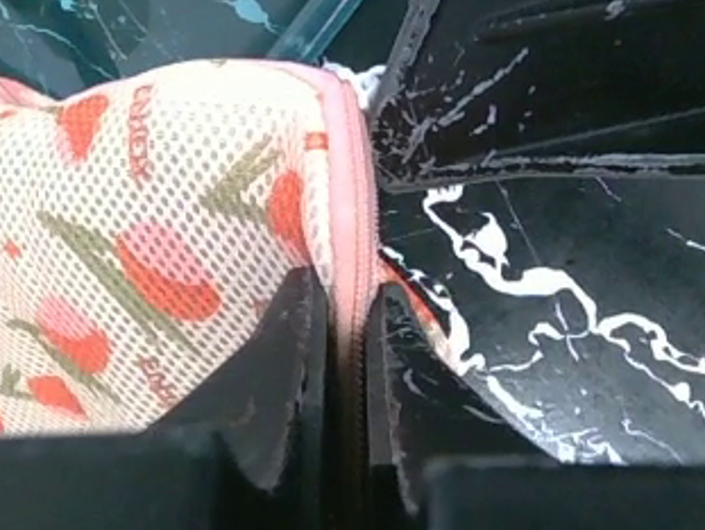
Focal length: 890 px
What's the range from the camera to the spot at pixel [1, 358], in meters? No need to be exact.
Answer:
Around 0.23 meters.
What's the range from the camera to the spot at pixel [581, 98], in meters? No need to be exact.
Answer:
Around 0.12 meters.
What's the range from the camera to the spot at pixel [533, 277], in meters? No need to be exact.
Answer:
Around 0.37 meters.
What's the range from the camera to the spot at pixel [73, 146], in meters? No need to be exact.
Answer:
Around 0.19 meters.
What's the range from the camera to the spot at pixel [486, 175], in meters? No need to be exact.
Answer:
Around 0.14 meters.
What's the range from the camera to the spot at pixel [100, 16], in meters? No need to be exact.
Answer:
Around 0.40 meters.
